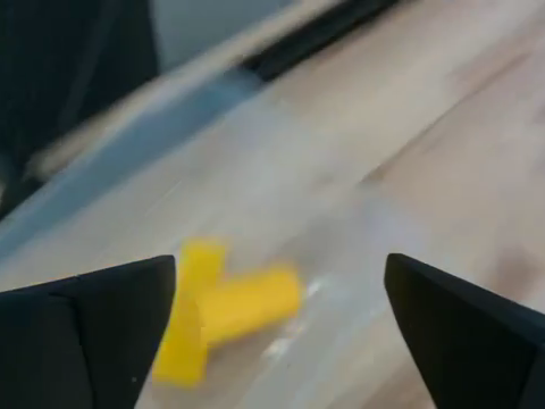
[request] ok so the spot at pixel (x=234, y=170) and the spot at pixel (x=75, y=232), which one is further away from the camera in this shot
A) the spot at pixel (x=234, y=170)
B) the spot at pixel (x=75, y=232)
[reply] A
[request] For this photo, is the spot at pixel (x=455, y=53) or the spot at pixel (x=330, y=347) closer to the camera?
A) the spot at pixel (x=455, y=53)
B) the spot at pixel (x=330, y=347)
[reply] B
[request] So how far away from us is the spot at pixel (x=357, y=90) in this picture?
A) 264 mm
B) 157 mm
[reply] A
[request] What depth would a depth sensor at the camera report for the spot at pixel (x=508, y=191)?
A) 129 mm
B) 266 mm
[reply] B
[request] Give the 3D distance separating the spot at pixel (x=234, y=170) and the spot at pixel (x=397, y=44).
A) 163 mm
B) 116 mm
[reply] A
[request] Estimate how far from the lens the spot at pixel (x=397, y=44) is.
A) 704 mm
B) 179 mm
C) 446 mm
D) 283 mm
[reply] D
